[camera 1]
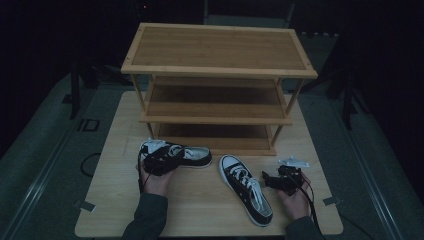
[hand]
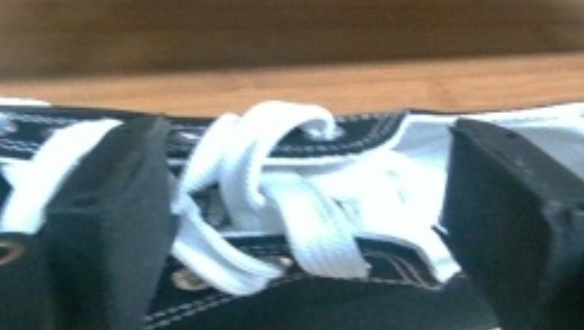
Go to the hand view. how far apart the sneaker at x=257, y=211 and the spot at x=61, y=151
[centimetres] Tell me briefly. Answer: Looks like 4.1 cm.
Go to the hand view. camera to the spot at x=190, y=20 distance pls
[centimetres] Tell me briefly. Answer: About 24.4 cm.
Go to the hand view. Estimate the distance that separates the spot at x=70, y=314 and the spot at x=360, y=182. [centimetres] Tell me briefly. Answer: It comes to 7.5 cm.
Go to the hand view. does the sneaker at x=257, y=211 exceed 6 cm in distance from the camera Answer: yes
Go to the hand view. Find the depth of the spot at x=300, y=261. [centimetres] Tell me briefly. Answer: 11.9 cm or so.
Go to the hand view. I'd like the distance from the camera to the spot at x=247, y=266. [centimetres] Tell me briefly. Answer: The camera is 10.4 cm from the spot at x=247, y=266.
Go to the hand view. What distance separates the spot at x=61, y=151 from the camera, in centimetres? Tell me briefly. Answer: Looks like 9.4 cm.
